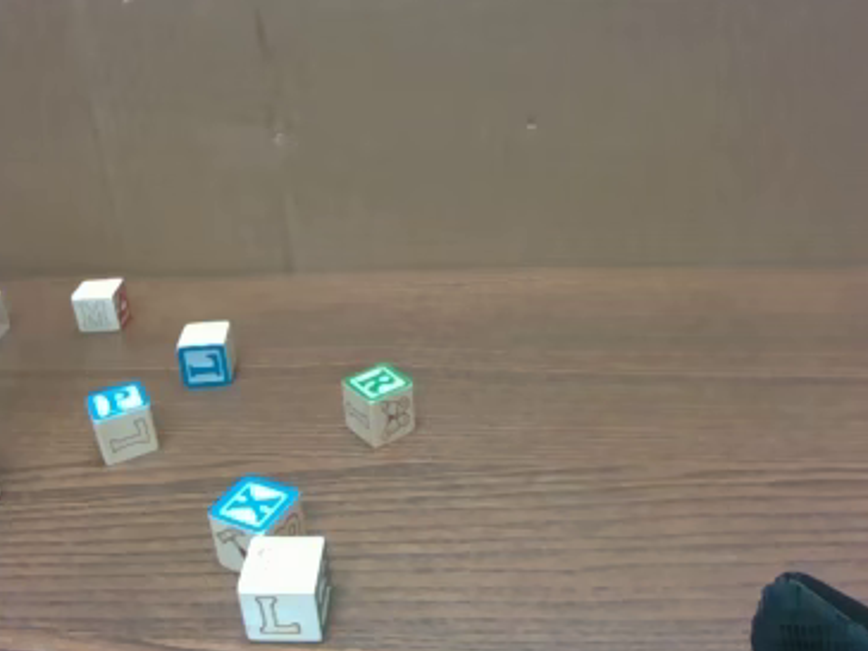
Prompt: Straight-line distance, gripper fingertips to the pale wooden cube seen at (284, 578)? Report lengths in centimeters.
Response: Close to 21.7 cm.

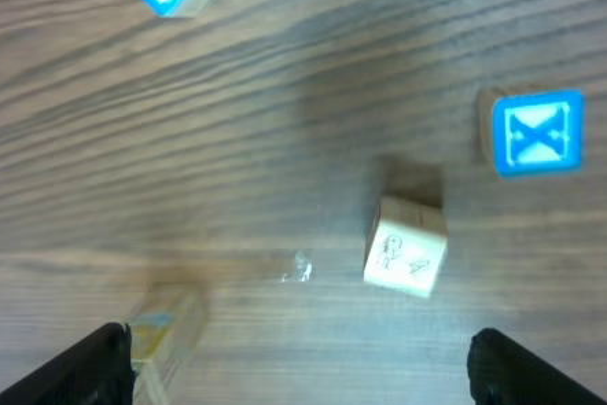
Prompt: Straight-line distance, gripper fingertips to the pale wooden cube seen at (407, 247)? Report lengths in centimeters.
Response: Close to 10.1 cm.

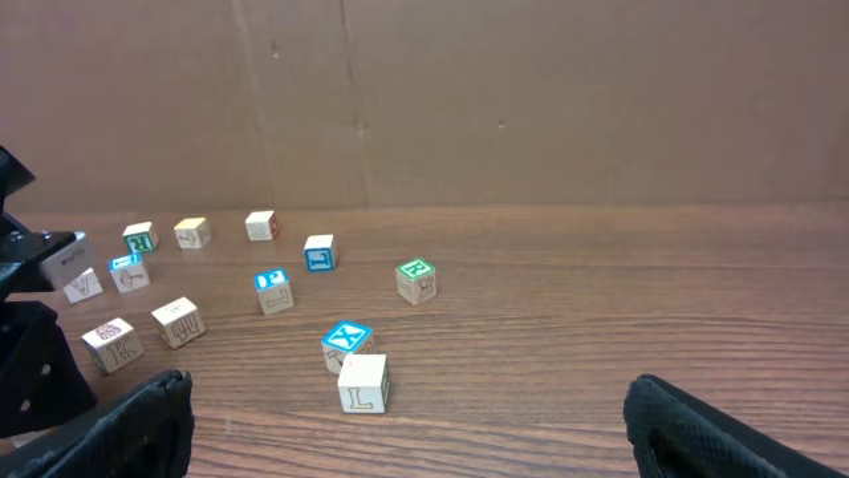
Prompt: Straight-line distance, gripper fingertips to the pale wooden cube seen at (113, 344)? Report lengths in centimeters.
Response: Close to 37.2 cm.

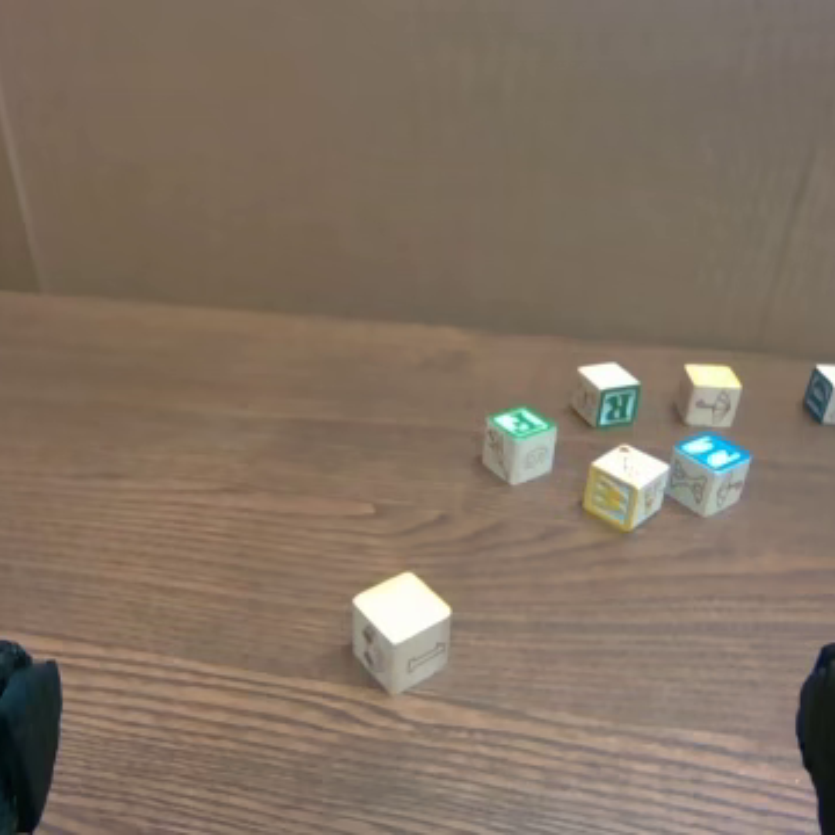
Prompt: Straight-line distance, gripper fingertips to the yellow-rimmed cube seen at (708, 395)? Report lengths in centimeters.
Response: Close to 43.4 cm.

